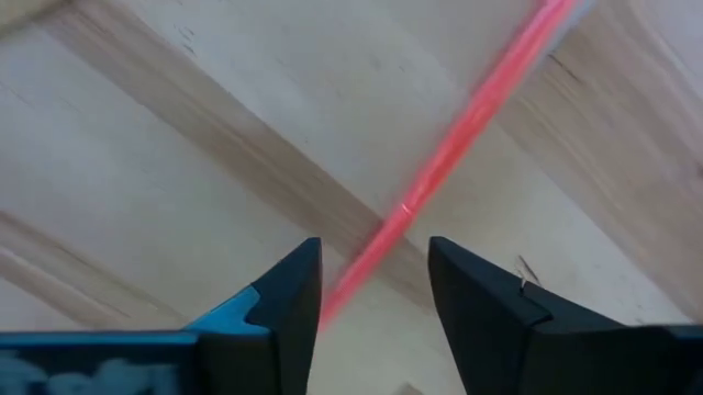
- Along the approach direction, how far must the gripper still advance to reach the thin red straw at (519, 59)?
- 1.2cm.
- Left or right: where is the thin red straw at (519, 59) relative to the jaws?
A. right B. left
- A. right
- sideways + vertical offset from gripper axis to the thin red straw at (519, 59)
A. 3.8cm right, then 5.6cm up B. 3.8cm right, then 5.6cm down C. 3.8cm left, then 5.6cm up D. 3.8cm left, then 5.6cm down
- A. 3.8cm right, then 5.6cm up
